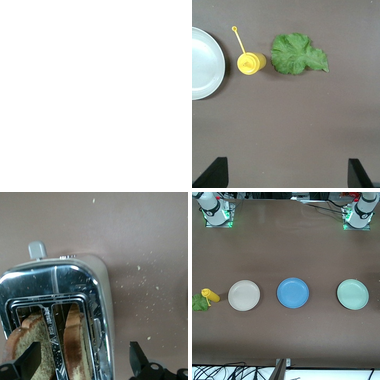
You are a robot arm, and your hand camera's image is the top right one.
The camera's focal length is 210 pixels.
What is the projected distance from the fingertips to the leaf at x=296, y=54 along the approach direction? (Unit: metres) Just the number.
0.420
